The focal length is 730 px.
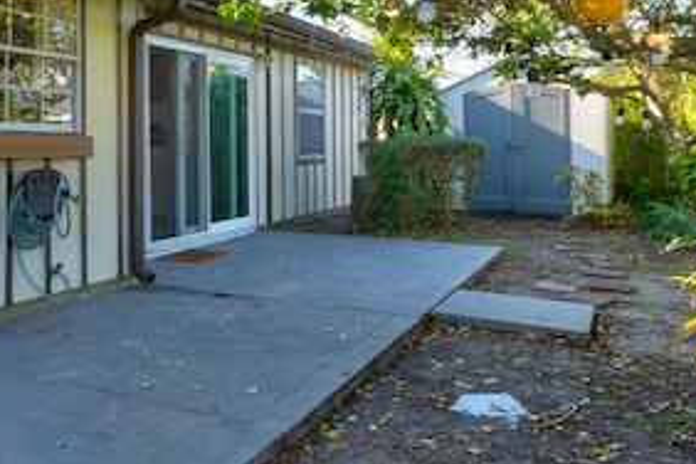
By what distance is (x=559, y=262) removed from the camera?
7.73m

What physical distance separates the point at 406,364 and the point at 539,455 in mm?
1168

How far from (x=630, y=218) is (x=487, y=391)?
7.39 m

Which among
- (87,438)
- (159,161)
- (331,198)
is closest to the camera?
(87,438)

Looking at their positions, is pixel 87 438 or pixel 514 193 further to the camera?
pixel 514 193

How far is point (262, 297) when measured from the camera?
531cm

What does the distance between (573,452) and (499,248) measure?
488 cm

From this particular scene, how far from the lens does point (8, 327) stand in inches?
165

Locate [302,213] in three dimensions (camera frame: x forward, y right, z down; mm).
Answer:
(10206, -669, -268)

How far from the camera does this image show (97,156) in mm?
5143

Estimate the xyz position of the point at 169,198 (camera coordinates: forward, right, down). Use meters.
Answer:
(6.99, -1.75, -0.32)

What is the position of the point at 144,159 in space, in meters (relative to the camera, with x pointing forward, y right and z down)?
(5.68, -1.64, -0.57)

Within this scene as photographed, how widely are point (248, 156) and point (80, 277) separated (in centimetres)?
369

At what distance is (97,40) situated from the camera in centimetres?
508

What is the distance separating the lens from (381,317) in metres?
4.93

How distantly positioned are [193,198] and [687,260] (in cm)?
494

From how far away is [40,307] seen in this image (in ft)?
15.2

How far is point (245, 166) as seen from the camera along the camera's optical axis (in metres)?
8.45

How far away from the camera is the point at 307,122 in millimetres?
10277

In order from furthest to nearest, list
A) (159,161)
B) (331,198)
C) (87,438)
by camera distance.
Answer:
1. (331,198)
2. (159,161)
3. (87,438)

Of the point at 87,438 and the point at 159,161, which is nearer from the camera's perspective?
the point at 87,438

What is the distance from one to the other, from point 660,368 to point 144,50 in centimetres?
400
